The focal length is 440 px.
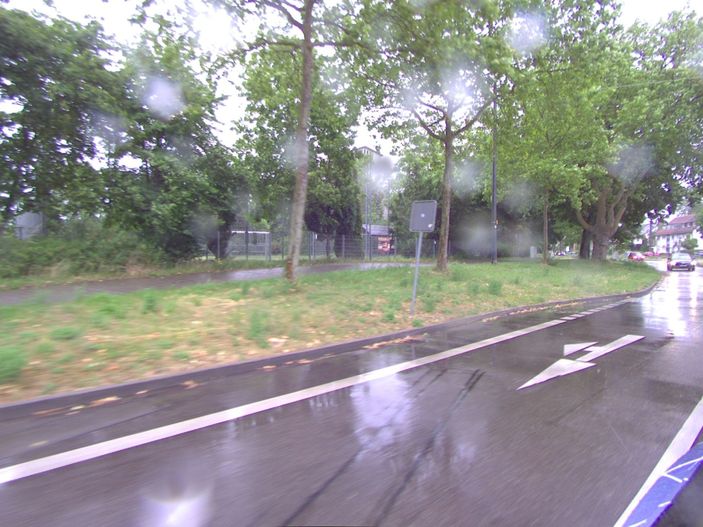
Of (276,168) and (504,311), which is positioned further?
(276,168)

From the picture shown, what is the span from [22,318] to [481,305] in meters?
9.87

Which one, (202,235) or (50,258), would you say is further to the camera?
(202,235)

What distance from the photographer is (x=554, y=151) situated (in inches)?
964

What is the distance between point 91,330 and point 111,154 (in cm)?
1307

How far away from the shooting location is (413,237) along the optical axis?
3100 centimetres

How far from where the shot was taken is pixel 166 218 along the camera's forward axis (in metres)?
15.1

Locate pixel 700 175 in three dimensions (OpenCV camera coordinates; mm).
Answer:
(26619, -6532, 34895)

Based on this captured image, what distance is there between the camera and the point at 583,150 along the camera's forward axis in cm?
2651

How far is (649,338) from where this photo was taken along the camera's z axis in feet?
26.7

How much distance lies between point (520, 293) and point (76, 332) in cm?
1220

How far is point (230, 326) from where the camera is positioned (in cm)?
709

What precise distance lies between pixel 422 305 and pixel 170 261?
33.9ft

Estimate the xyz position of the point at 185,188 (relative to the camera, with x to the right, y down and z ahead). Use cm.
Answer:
(-628, -274, 1616)

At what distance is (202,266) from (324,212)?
8023 millimetres

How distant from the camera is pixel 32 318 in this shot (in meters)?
6.44

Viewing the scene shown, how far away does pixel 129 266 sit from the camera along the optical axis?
46.2 ft

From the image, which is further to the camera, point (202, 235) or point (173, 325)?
point (202, 235)

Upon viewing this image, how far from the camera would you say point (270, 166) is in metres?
21.0

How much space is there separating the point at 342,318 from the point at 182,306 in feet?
9.94

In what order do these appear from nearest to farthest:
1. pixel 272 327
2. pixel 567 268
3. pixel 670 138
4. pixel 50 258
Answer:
pixel 272 327, pixel 50 258, pixel 567 268, pixel 670 138

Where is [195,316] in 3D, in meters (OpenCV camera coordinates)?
(-2.73, 0.89, 7.49)

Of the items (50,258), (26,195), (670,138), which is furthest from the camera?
(670,138)
